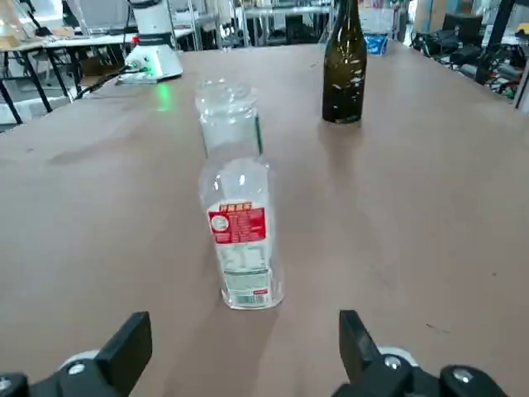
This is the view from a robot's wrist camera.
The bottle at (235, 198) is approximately 49 mm in width.
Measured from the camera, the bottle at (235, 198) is 222 mm away.
